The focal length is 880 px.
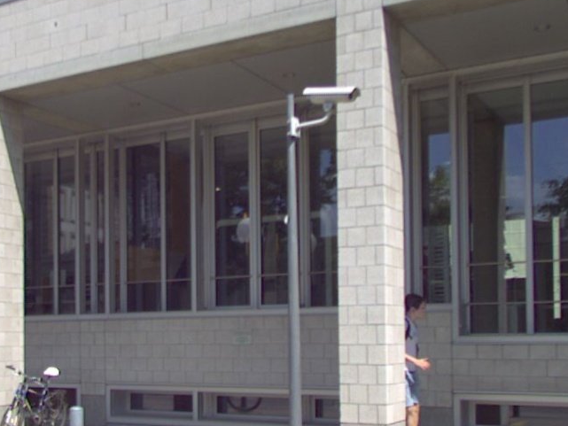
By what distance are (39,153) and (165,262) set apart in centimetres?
307

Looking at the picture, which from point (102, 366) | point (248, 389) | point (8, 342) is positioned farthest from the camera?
point (102, 366)

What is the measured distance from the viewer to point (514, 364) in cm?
1123

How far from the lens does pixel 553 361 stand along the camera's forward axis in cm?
1110

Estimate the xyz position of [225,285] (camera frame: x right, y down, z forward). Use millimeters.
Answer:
(-901, 1069, 13573)

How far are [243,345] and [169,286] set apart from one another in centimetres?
181

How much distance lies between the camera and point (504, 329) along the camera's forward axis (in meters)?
11.7

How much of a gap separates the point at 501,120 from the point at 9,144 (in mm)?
8022

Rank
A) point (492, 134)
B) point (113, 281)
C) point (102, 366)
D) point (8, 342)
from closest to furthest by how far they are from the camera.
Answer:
point (8, 342) < point (102, 366) < point (492, 134) < point (113, 281)

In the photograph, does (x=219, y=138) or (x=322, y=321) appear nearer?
(x=322, y=321)

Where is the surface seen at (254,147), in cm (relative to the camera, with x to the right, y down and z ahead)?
(-58, -116, 1654)

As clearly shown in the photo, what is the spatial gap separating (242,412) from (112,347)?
2267 mm

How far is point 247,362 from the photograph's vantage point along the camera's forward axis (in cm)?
1266

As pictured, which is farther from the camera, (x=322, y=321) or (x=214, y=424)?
(x=214, y=424)

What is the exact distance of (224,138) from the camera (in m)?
13.8

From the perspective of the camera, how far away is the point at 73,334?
13.9 metres

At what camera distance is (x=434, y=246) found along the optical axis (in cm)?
1264

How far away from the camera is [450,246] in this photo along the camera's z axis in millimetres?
11557

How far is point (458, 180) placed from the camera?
1190cm

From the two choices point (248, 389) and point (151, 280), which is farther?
point (151, 280)

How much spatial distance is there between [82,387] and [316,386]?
157 inches

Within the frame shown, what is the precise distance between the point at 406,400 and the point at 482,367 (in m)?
2.08

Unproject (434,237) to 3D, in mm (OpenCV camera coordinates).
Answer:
(1985, 351, 12616)
